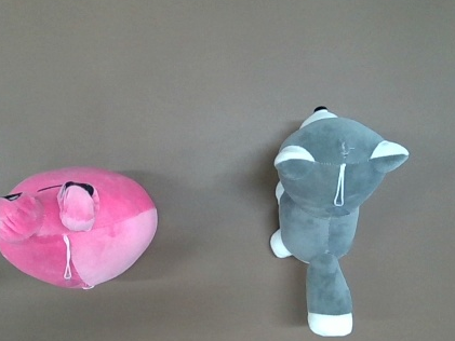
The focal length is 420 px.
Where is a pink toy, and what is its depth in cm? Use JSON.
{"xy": [77, 224], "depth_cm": 40.3}
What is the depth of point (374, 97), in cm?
58.7
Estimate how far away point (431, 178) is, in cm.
59.6
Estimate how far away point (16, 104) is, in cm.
57.7
